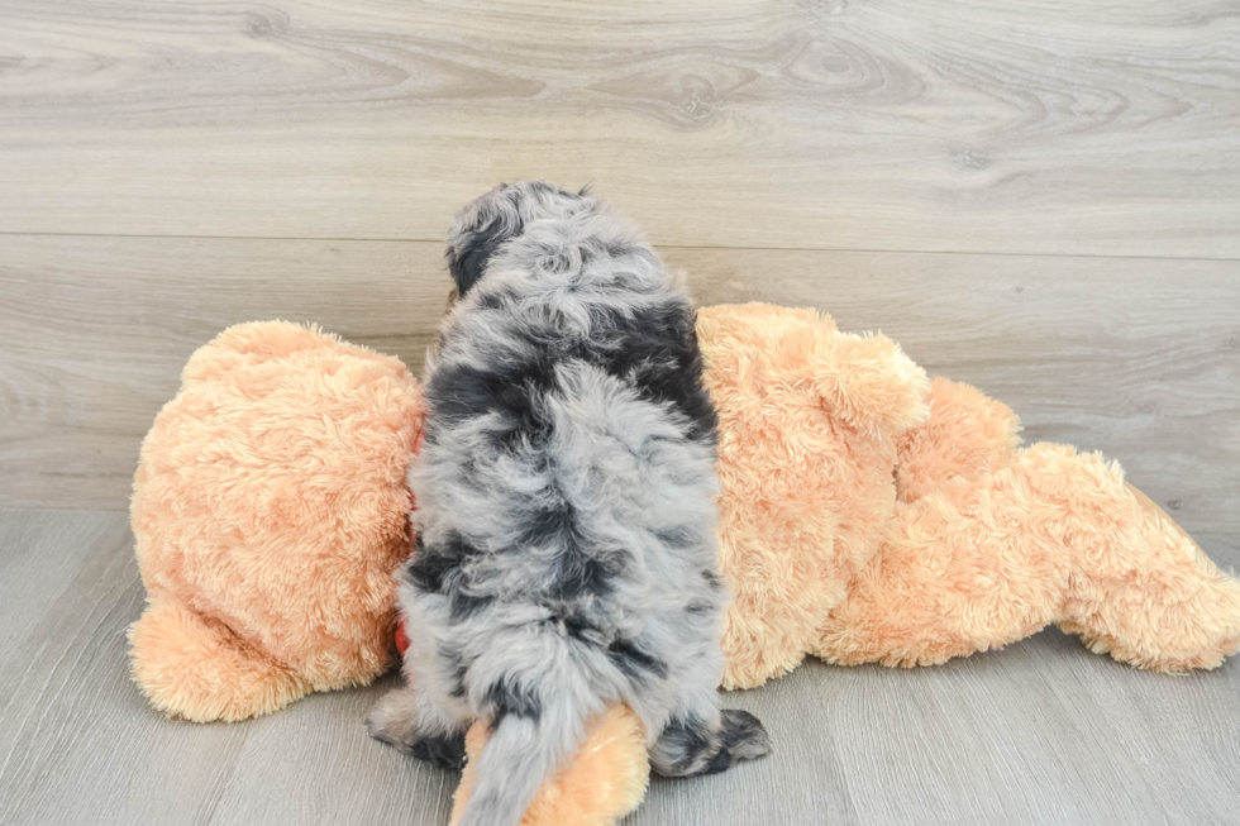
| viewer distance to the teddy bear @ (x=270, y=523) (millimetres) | 607 |
